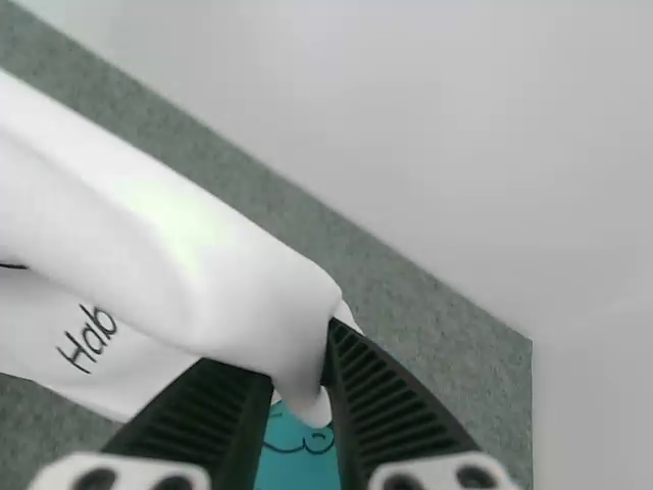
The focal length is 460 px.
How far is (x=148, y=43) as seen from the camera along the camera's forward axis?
468mm

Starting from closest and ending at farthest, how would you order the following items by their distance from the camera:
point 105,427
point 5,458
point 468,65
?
point 5,458, point 105,427, point 468,65

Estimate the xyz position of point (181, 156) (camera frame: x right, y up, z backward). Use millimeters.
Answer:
(-160, 91, -473)

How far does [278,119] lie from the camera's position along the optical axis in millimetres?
497

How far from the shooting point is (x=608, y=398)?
525 millimetres

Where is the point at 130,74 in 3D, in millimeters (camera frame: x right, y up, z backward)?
(-218, 181, -486)

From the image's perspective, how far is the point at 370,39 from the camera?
0.41 meters

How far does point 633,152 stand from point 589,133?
4.7 centimetres

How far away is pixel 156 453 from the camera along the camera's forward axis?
7.9 cm

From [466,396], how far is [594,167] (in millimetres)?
288

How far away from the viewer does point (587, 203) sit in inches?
19.14

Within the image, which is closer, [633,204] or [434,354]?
[633,204]

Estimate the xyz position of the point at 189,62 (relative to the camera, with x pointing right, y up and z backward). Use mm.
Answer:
(-152, 188, -474)

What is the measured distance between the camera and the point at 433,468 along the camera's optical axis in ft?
0.24

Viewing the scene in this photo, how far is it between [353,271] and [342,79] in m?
0.21

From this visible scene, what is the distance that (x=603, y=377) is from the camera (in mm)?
544

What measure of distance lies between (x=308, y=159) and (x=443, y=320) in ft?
0.85

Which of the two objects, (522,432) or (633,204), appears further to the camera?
(522,432)

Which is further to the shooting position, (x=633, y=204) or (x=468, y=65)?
(x=633, y=204)

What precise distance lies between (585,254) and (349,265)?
0.27 meters

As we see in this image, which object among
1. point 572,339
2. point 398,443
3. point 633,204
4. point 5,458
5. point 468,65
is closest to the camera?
point 398,443

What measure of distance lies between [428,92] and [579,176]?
176 millimetres

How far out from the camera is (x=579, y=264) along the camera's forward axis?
0.55 meters
